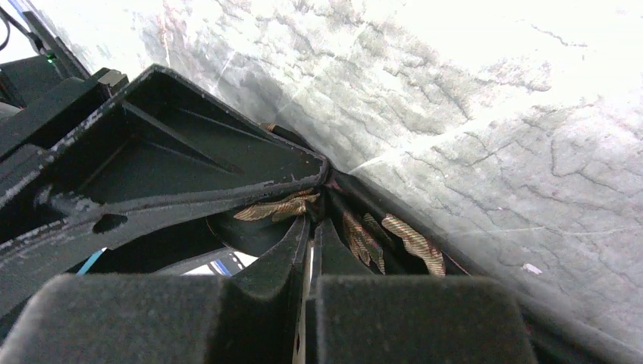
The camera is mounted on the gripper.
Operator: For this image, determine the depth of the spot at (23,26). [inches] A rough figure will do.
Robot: 18
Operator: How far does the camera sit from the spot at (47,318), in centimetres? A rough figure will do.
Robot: 3
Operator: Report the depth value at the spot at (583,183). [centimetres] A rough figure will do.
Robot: 8
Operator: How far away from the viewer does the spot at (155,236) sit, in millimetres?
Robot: 149
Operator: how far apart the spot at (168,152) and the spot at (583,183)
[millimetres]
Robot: 132
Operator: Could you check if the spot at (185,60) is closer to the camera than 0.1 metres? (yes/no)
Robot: no
